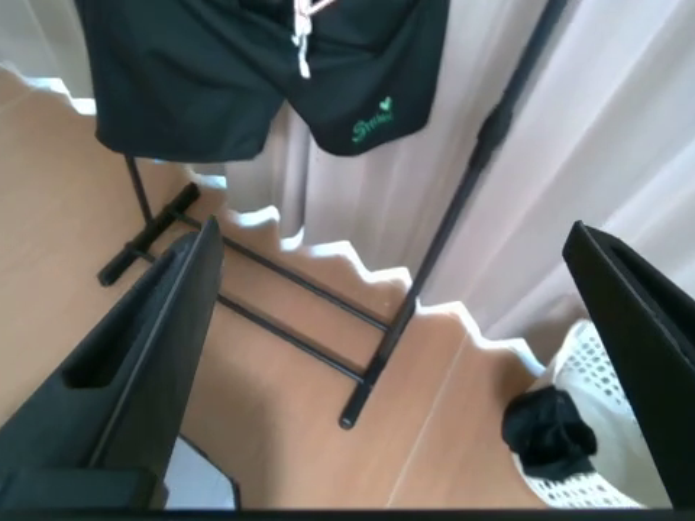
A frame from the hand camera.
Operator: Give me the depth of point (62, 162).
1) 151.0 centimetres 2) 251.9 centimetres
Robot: 1
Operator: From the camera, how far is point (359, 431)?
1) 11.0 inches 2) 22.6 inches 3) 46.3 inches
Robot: 3
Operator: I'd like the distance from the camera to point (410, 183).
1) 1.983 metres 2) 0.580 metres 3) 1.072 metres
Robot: 3
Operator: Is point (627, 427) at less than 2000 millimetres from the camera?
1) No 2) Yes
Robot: 2
